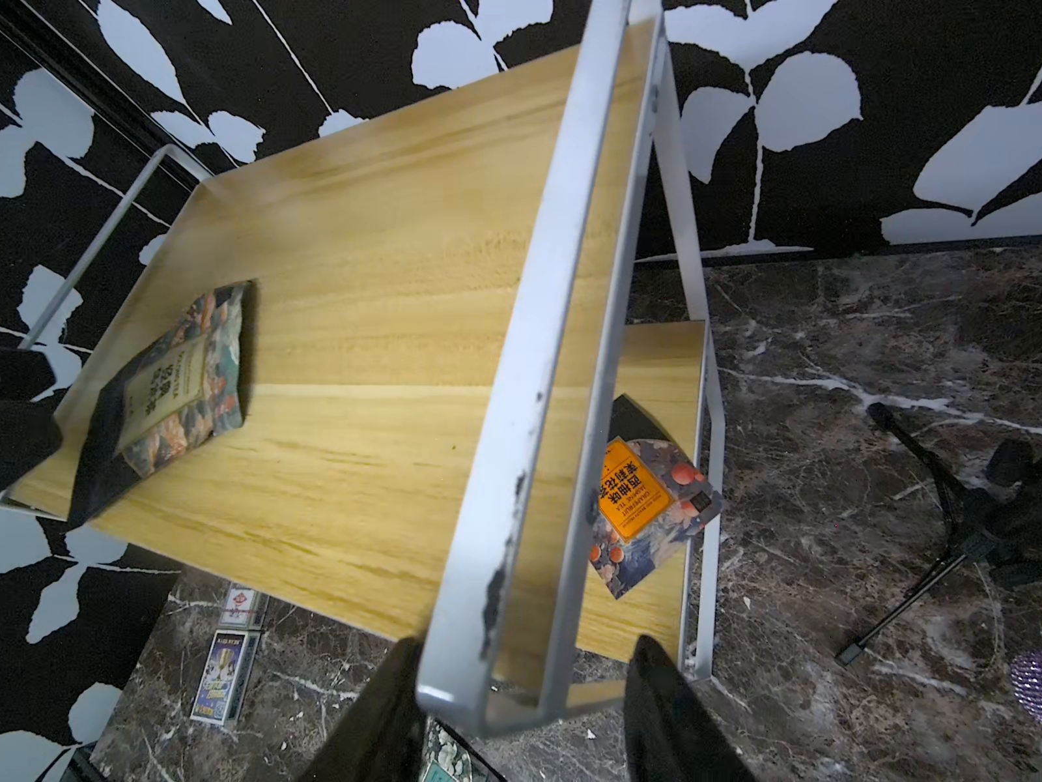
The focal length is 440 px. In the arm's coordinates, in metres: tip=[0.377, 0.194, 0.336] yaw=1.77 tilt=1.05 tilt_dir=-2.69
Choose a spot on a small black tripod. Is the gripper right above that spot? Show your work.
Small black tripod: at (1018, 525)
Where the gripper would land: (523, 651)
Gap right in the image: about 0.198 m
Gap up in the image: about 0.064 m
Image right, in the arm's axes = (cos(yaw), sin(yaw)) = (cos(1.77), sin(1.77)) = (-0.198, 0.980)
Image up, in the arm's axes = (-sin(yaw), cos(yaw)) = (-0.980, -0.198)
Move = gap right * image right + gap up * image up = 0.198 * (-0.198, 0.980) + 0.064 * (-0.980, -0.198) = (-0.102, 0.181) m
Target = tip + move = (0.377, 0.194) + (-0.102, 0.181) = (0.275, 0.375) m
Length of the move = sqrt((-0.102)^2 + 0.181^2) = 0.208 m
Lined up (within 0.02 m)? 0.208 >= 0.02, so no
